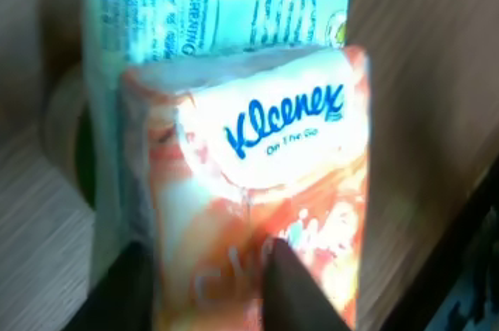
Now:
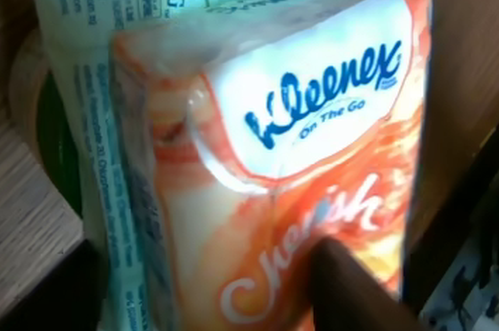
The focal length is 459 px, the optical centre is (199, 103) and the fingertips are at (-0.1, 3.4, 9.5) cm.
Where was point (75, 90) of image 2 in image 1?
[106, 110]
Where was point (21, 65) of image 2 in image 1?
[58, 99]
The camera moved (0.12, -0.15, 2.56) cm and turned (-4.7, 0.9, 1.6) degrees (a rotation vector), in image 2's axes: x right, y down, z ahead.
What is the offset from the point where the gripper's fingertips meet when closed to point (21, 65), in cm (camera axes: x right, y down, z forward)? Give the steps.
Same point in image 1: (58, 99)
Lens distortion: small
Without the rotation = (58, 99) rotated by (4.7, -0.9, -1.6) degrees = (49, 65)
Parallax in x = 49 - 21 = 28 px
Pixels from centre = 49 - 199 = -150 px
Depth = (focal length · move right - pixels from centre · move ahead) / parallax = (459 · 0.12 - (-150) · 2.56) / 28 = (55.08 - (-384)) / 28 = 439.08 / 28 = 15.7 cm
Right of the camera = (x - centre x) · depth / focal length = (21 - 199) · 15.7 / 459 = -6.1 cm
Down from the camera = (y - centre y) · depth / focal length = (65 - 103) · 15.7 / 459 = -1.3 cm
Offset = (right, down, depth) - fingertips = (-6.1, -1.3, 15.7) - (-0.1, 3.4, 9.5) = (-6.0, -4.7, 6.2) cm
Between the fingers? no
